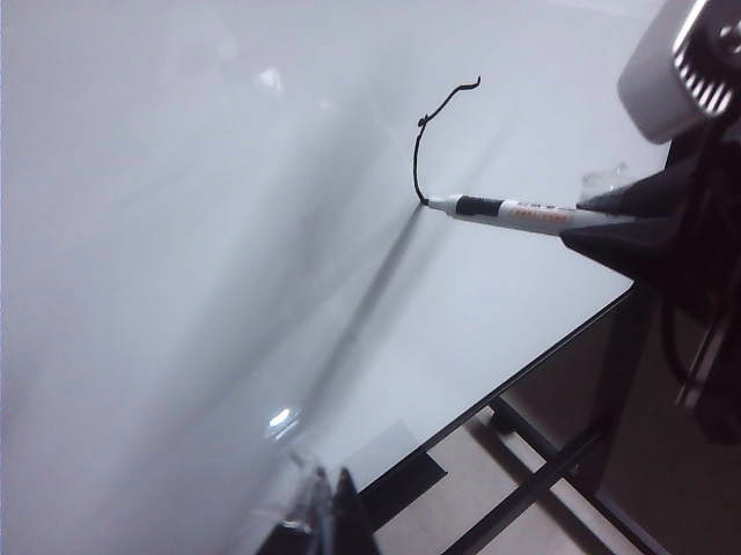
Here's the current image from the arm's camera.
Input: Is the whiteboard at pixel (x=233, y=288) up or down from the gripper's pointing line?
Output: down
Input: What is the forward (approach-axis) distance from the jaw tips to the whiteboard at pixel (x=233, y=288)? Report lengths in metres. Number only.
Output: 0.179
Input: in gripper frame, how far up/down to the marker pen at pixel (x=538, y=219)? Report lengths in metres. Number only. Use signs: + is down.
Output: 0.023
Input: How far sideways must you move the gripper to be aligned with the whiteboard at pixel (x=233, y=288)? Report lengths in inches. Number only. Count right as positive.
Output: -2.8
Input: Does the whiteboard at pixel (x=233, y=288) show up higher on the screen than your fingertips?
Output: yes
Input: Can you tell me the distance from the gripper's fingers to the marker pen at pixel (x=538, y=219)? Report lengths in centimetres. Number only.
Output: 20.4
